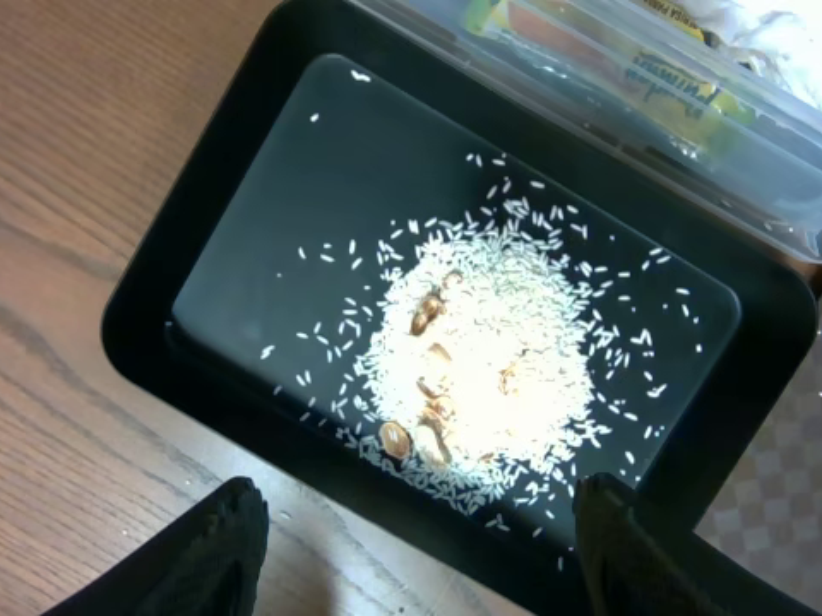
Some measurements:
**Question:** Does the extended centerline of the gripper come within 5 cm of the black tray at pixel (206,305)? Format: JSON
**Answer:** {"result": false}

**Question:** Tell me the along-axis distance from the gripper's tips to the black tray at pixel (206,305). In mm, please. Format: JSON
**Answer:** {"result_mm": 178}

